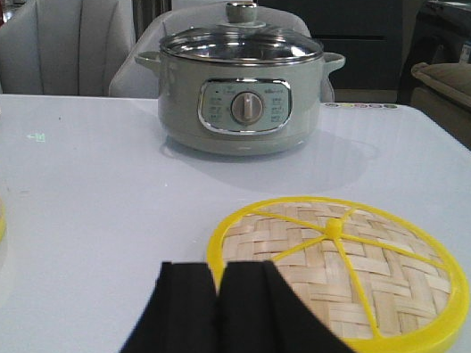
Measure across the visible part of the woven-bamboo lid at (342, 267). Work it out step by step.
Physical span ~ 21.9 cm
Edge pixels: (236, 211), (460, 330)
Span in pixels = sqrt((460 - 236)**2 + (330 - 211)**2) = 254 px
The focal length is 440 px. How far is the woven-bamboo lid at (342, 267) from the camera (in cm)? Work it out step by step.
Distance from the camera = focal length * physical span / span in pixels = 440 * 21.9 / 254 = 37.9 cm
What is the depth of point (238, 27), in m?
0.615
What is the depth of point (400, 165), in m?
0.623
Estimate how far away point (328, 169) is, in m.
0.602
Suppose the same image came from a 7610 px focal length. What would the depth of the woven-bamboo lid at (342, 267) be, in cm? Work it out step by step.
Distance from the camera = focal length * physical span / span in pixels = 7610 * 21.9 / 254 = 656.1 cm
